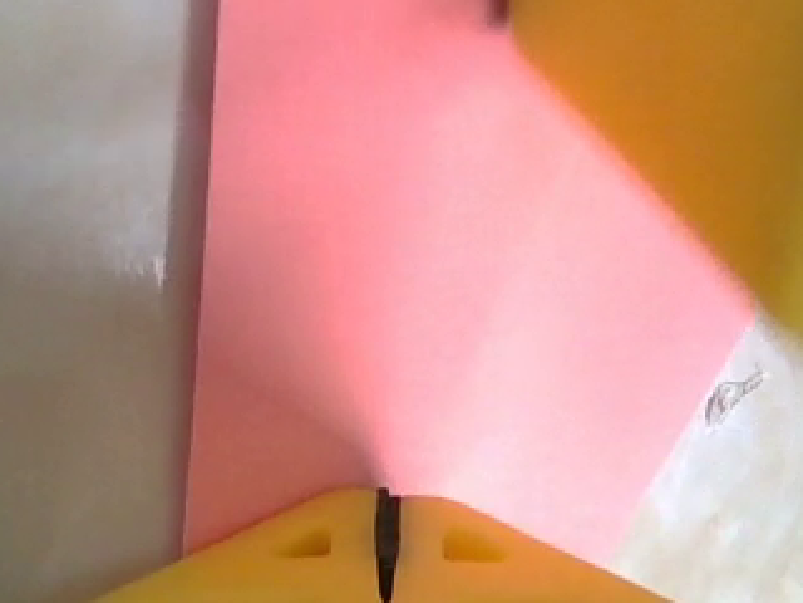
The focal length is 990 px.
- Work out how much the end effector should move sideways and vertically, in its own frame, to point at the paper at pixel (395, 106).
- Right: 0.1cm, up: 4.1cm
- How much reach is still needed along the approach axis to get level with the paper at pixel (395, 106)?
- Approximately 0.9cm
